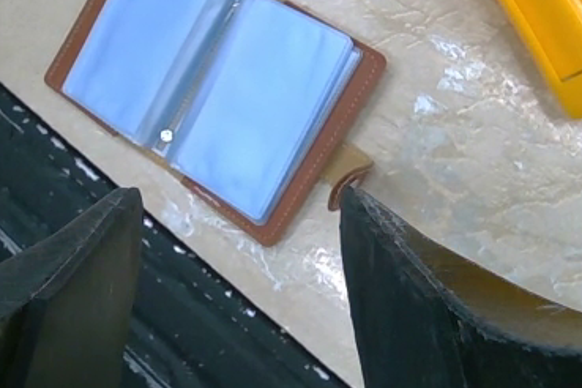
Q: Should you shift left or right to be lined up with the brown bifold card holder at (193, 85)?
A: left
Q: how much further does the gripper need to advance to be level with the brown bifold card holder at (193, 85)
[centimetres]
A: about 12.8 cm
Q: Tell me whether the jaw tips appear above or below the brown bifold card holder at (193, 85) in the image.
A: below
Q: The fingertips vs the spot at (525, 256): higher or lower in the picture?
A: higher
